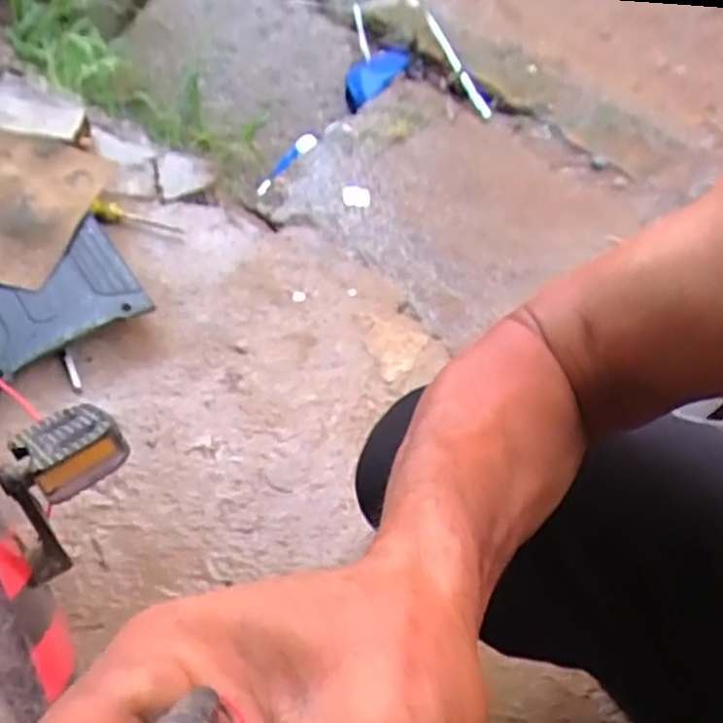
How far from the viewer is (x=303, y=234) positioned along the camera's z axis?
3.631 ft

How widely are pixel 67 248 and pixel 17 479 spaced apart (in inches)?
24.18

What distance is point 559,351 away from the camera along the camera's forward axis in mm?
362

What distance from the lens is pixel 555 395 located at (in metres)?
0.356

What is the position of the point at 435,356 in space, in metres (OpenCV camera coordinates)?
(0.098, -0.007, 0.961)

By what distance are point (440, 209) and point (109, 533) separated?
824 mm

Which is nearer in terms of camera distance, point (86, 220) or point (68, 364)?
point (68, 364)

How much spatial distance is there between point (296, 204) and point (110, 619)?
82.2 centimetres

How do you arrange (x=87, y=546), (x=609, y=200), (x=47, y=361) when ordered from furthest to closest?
(x=609, y=200) → (x=47, y=361) → (x=87, y=546)

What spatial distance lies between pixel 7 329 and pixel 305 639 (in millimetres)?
849

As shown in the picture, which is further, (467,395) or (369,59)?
(369,59)

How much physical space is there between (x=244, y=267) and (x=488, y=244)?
1.615 feet

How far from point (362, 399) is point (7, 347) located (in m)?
0.442

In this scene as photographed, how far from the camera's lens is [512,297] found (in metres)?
1.340

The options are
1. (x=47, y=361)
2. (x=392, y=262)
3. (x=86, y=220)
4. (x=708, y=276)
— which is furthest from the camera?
(x=392, y=262)

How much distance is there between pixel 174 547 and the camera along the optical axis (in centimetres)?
76.6

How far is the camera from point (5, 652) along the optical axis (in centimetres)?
39.9

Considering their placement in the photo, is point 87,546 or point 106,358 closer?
point 87,546

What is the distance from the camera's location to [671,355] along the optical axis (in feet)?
1.086

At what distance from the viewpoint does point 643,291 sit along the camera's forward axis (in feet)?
1.084

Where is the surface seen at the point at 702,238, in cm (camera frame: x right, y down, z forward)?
(14.4, -5.2, 30.9)

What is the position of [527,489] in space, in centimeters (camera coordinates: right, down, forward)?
(7.2, 5.6, 31.9)

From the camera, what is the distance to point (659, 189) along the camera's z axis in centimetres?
143.4
